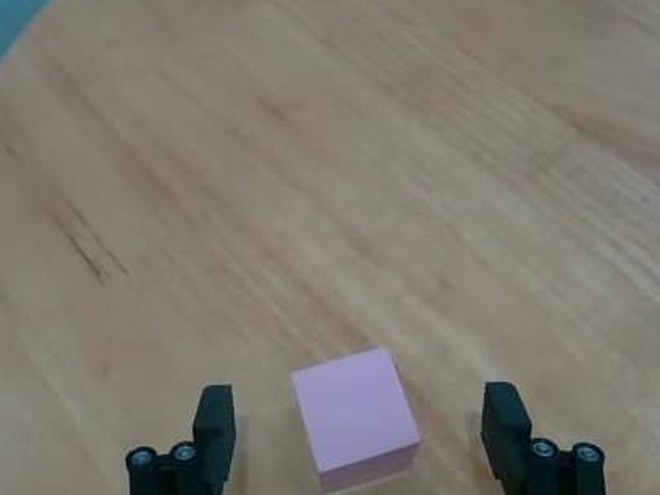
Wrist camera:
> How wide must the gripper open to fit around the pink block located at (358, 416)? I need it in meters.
~0.029 m.
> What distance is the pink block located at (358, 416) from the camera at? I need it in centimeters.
~17.6 cm.
